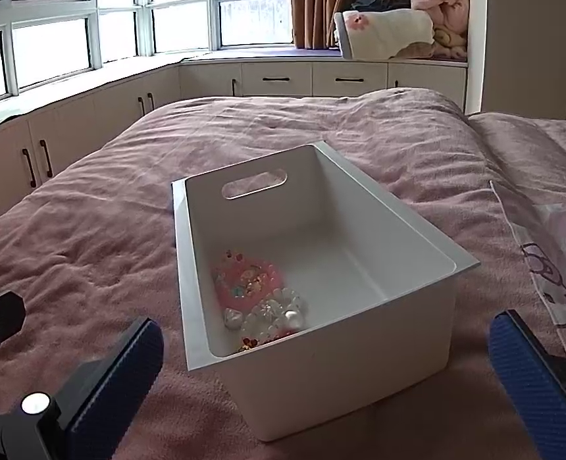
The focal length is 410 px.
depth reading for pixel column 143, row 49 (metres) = 2.55
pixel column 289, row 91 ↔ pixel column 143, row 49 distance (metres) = 1.37
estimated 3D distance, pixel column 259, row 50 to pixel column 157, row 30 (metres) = 0.91
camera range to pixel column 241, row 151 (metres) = 0.73
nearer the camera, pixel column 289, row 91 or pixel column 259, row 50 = pixel column 289, row 91
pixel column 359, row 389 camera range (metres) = 0.26
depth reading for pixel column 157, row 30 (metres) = 2.52
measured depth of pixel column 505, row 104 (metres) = 1.35
